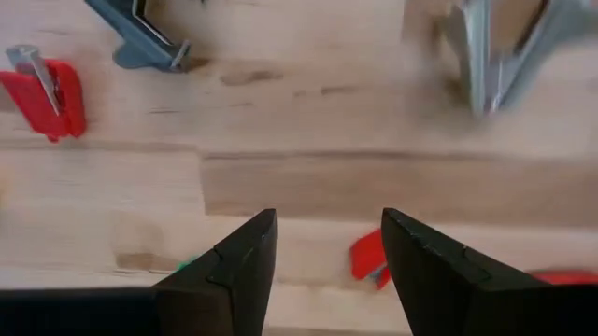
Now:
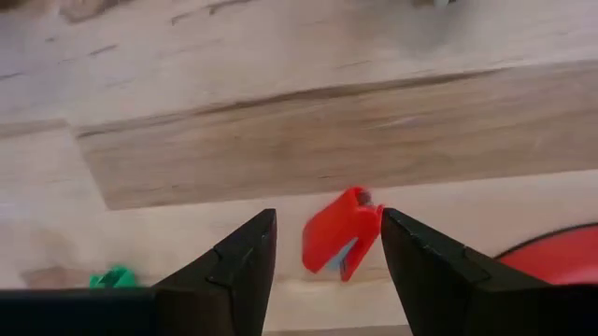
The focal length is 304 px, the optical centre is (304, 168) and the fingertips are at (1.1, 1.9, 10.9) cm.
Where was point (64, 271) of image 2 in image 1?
[153, 257]
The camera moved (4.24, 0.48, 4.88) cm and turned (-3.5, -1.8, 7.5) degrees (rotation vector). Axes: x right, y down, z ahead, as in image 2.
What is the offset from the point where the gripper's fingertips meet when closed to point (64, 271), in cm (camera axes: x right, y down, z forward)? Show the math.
Match in image 1: (153, 257)
Lens distortion: small
With the camera's turn undone = (153, 257) rotated by (3.5, 1.8, -7.5) degrees = (178, 254)
Shift in x = 178 − 64 = 114 px
Pixels from centre = 178 − 304 = -126 px
Depth = (focal length × move right − pixels from centre × move ahead) ÷ shift = (304 × 4.24 − (-126) × 4.88) ÷ 114 = (1288.96 − (-614.88)) ÷ 114 = 1903.84 ÷ 114 = 16.7 cm
Right of the camera ≈ -13.4 cm
Down from the camera ≈ 5.7 cm
Offset = (right, down, depth) − fingertips = (-13.4, 5.7, 16.7) − (1.1, 1.9, 10.9) = (-14.5, 3.8, 5.8) cm
Is that point where the fingertips would close? no
